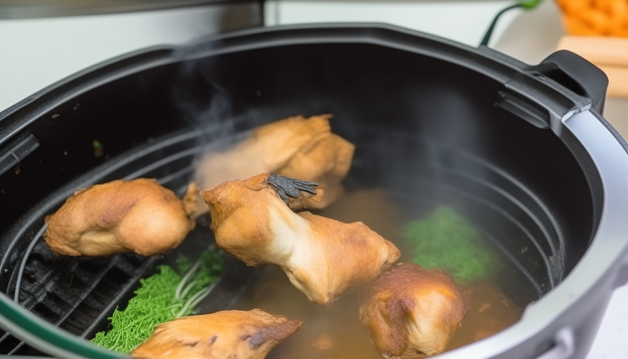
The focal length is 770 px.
Looking at the golden brown chicken piece at column 295, row 236 and the surface at column 510, row 141, the one further back is the surface at column 510, row 141.
Looking through the camera, the green herb leaf at column 158, row 302 is about 39 cm away.
The distance from the camera to the surface at column 64, row 175 is 41 cm.
In camera coordinates, the surface at column 93, row 198 has a depth of 38 cm.
Relative to the camera, the surface at column 328, row 42 sits at a depth of 44 cm.
The golden brown chicken piece at column 295, row 236 and the green herb leaf at column 158, row 302 are 9 cm apart.
